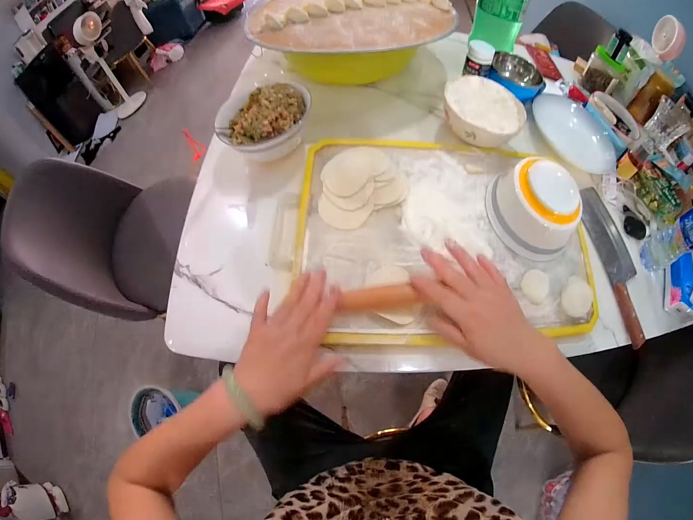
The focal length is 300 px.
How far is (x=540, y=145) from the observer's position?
0.425 m

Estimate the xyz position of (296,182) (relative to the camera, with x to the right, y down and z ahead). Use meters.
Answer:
(-0.075, -0.115, 0.436)

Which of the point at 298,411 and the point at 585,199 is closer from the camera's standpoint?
the point at 585,199

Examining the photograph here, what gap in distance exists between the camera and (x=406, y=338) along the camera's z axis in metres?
0.337

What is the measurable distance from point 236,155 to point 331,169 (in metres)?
0.179

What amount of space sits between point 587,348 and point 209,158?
2.273 feet

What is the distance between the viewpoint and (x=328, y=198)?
0.401 meters

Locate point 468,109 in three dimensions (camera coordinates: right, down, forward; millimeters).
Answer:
(183, -228, 387)

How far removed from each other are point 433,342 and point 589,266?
281mm

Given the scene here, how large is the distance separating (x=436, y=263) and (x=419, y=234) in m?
0.069

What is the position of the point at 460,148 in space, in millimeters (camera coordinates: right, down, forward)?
(177, -174, 426)

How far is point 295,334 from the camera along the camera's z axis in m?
0.312

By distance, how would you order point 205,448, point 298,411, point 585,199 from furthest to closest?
point 298,411
point 585,199
point 205,448

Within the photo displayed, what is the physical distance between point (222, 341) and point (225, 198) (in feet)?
0.728

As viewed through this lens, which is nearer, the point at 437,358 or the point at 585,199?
the point at 437,358

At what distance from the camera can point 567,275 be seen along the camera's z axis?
34.4 cm

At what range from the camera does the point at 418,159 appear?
1.372 ft

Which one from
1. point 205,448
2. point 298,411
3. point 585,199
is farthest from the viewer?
point 298,411

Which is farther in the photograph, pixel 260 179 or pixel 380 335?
pixel 260 179

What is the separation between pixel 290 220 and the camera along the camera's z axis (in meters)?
0.410

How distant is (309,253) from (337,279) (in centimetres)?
5.0

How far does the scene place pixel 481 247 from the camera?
1.205ft

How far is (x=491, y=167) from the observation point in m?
0.412
